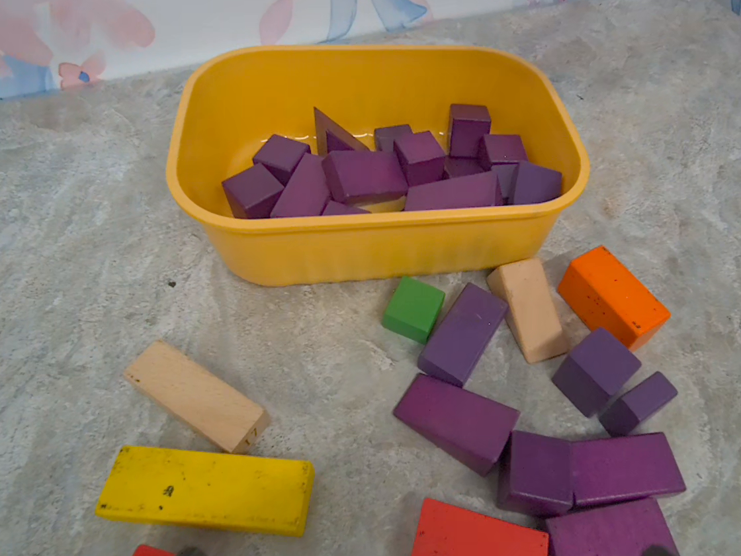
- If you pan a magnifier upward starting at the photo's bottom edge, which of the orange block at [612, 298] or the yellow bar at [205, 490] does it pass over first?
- The yellow bar.
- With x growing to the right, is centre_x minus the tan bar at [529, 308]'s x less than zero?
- Yes.
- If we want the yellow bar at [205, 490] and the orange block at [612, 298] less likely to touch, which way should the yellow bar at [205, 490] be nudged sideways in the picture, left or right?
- Left.
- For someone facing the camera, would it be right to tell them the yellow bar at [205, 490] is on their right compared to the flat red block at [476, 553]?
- Yes.
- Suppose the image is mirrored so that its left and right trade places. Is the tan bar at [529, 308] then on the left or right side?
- Left.
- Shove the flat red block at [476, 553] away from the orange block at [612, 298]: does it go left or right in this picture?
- Left.
